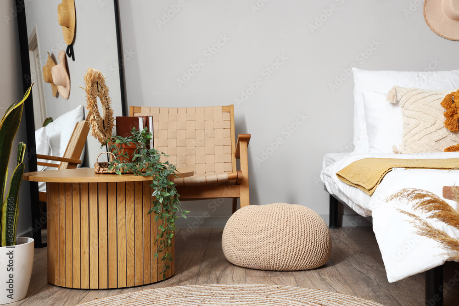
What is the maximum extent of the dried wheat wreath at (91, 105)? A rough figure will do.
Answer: 0.3 metres
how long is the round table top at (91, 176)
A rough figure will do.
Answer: 0.7 metres
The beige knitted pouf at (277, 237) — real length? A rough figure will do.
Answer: 0.5 metres
